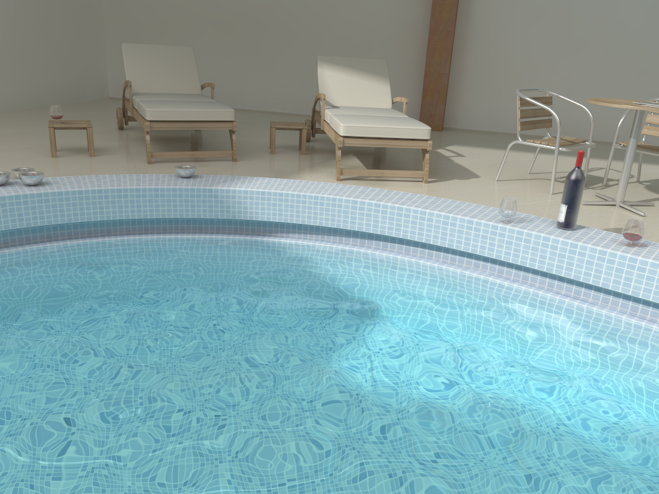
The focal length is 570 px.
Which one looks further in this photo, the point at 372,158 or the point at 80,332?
the point at 372,158

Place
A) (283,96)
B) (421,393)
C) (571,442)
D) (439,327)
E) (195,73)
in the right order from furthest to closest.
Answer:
(283,96) > (195,73) > (439,327) > (421,393) > (571,442)

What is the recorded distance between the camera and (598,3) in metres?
6.69

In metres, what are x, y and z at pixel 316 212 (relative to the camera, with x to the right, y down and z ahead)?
(-0.08, -0.22, 3.64)

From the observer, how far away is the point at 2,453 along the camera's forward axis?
1.75 meters

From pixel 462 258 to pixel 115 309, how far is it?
2004mm

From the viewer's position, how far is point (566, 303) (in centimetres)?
307

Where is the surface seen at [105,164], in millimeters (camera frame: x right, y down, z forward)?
(-1736, -640, 4417)

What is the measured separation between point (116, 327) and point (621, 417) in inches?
82.5

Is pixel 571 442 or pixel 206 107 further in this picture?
pixel 206 107

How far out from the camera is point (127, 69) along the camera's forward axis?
5533 mm

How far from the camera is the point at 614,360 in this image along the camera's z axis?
2.52 metres

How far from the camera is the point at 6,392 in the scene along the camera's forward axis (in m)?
2.04

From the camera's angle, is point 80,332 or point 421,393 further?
point 80,332

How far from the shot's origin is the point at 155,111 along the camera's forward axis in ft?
14.4

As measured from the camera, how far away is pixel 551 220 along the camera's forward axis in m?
3.36

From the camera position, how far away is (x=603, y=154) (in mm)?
6341

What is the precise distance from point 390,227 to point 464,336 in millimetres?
1074

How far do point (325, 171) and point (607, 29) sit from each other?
14.4 feet

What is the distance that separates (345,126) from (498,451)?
2.83 metres

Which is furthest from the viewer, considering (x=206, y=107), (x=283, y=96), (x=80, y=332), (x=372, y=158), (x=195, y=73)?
(x=283, y=96)

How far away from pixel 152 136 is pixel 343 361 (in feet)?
13.6

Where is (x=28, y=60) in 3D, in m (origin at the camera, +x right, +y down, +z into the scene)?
(-3.66, -2.27, 6.94)
